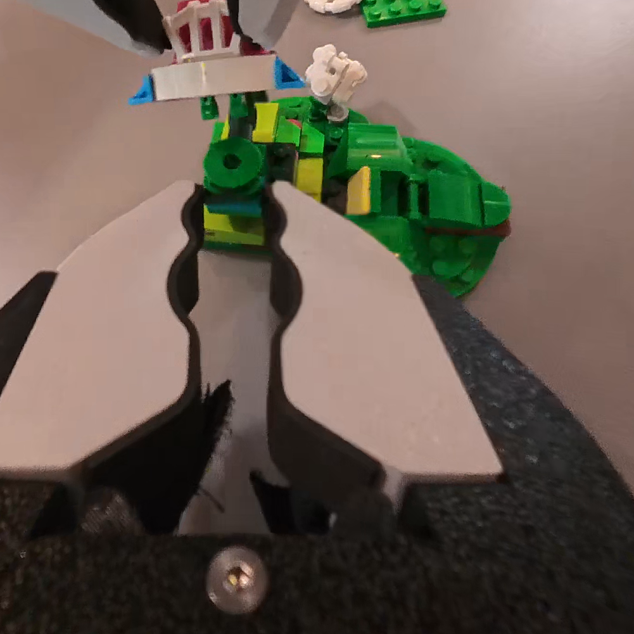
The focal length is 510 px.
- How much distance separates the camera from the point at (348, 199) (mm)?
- approx. 158 mm
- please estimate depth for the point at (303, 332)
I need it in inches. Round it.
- approx. 3 in
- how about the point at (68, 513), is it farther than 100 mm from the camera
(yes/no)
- no
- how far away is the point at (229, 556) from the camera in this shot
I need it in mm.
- approx. 56 mm
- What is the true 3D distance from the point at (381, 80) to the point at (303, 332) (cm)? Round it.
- approx. 14 cm
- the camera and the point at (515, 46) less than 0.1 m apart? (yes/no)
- no
